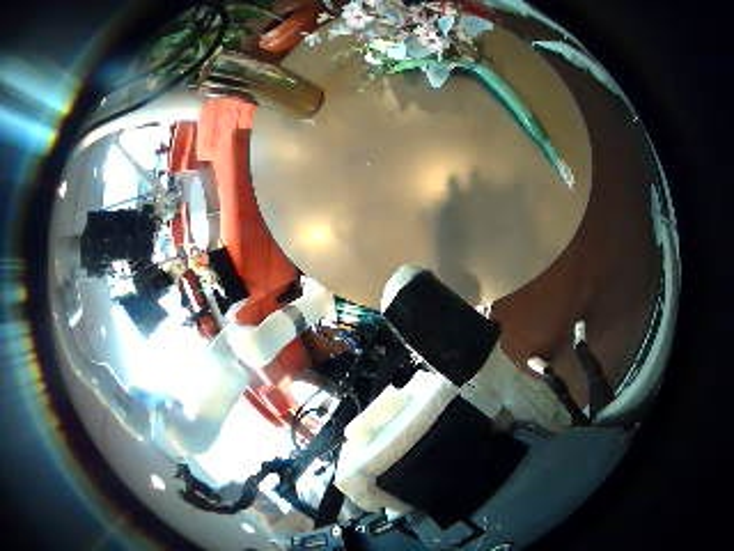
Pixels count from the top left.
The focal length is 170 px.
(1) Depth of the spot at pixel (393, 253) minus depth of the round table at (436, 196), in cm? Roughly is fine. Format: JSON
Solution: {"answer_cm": 7}
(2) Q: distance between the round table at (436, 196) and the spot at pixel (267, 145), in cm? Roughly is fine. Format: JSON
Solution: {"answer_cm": 50}
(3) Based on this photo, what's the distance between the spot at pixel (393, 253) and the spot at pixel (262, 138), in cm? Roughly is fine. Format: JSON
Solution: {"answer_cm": 54}
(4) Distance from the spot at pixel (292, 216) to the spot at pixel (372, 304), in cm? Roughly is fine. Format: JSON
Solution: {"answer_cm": 31}
